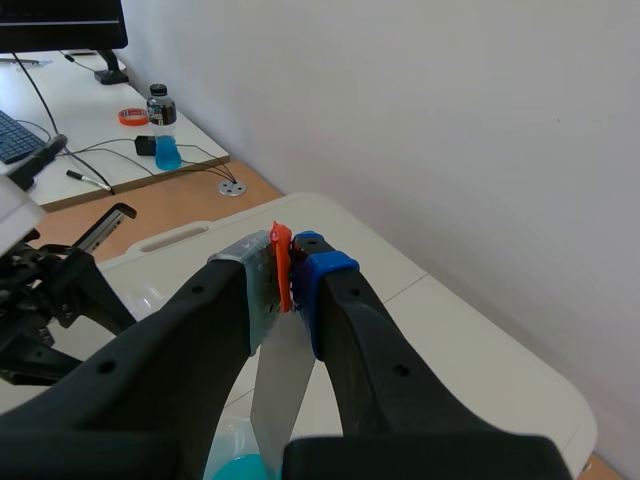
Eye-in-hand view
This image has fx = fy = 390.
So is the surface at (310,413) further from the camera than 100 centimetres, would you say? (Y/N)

N

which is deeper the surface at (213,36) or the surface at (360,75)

The surface at (213,36) is farther.

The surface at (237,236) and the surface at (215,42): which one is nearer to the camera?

The surface at (237,236), it seems.

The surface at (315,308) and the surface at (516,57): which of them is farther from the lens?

The surface at (516,57) is deeper.

